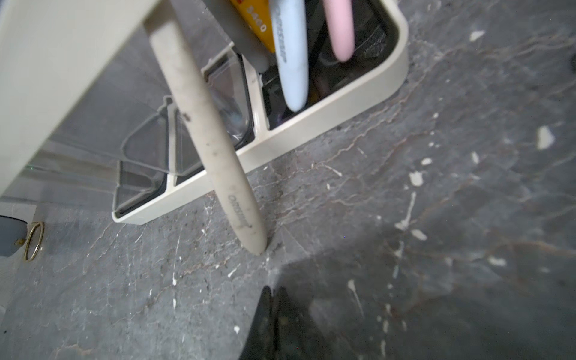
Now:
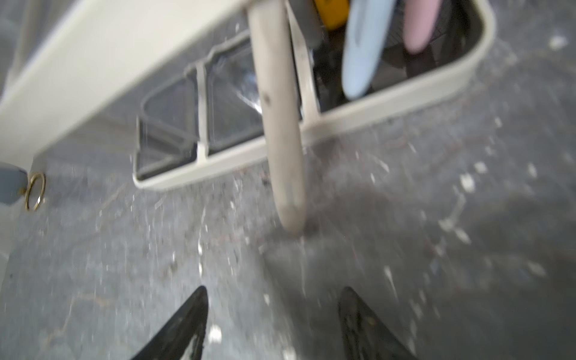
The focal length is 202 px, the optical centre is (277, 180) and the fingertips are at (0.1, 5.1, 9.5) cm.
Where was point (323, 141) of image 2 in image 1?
[281, 155]
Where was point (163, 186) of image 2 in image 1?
[141, 219]
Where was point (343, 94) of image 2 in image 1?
[288, 108]
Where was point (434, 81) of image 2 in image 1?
[366, 84]
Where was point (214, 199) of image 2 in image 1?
[187, 227]
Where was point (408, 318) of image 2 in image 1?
[378, 338]
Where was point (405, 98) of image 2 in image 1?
[344, 104]
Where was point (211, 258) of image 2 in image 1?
[184, 290]
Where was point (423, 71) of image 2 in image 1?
[356, 77]
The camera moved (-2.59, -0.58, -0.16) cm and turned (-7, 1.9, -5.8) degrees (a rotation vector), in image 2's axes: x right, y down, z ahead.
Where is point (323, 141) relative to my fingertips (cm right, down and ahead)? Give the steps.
In image 1: (281, 155)
Lens distortion: small
Without the rotation = (281, 155) rotated by (7, -1.9, 5.8) degrees = (278, 130)
Disparity in x = 278 - 323 = -45 px
Pixels from centre = 278 - 277 = 1 px
Depth = (focal length × move right - pixels from centre × move ahead) / disparity = (202 × (-2.59) - 1 × (-0.16)) / (-45) = (-523.18 - (-0.16)) / (-45) = -523.02 / (-45) = 11.6 cm
Right of the camera ≈ 2.7 cm
Down from the camera ≈ -2.1 cm
Offset = (right, down, depth) - fingertips = (2.7, -2.1, 11.6) - (0.1, 5.1, 9.5) = (2.6, -7.2, 2.1) cm
If I closed now, would that point be between the fingertips? no
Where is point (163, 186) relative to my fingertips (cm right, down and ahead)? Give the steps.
In image 1: (141, 219)
Lens distortion: small
Without the rotation = (141, 219) rotated by (7, -1.9, 5.8) degrees = (131, 180)
Disparity in x = 131 - 163 = -32 px
Pixels from centre = 131 - 277 = -146 px
Depth = (focal length × move right - pixels from centre × move ahead) / disparity = (202 × (-2.59) - (-146) × (-0.16)) / (-32) = (-523.18 - 23.36) / (-32) = -546.54 / (-32) = 17.1 cm
Right of the camera = (x - centre x) × depth / focal length = (163 - 277) × 17.1 / 202 = -9.7 cm
Down from the camera = (y - centre y) × depth / focal length = (186 - 180) × 17.1 / 202 = 0.5 cm
Offset = (right, down, depth) - fingertips = (-9.7, 0.5, 17.1) - (0.1, 5.1, 9.5) = (-9.8, -4.6, 7.6) cm
If I closed now, would that point be between the fingertips? no
